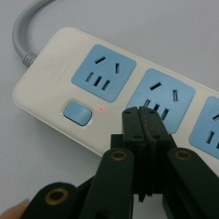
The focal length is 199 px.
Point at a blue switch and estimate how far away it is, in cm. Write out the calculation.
Location: (78, 112)
Opposite edges: (65, 106), (90, 120)
Size in pixels = sqrt((90 - 65)^2 + (120 - 106)^2) = 29 px
Actual size ≈ 1.9 cm
Distance from the camera = focal length * actual size / size in pixels = 199 * 1.9 / 29 = 13.0 cm
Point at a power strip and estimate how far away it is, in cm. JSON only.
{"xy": [148, 100], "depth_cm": 12.5}
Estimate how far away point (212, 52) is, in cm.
16.7
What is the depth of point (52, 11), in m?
0.193
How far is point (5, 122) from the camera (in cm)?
15.9
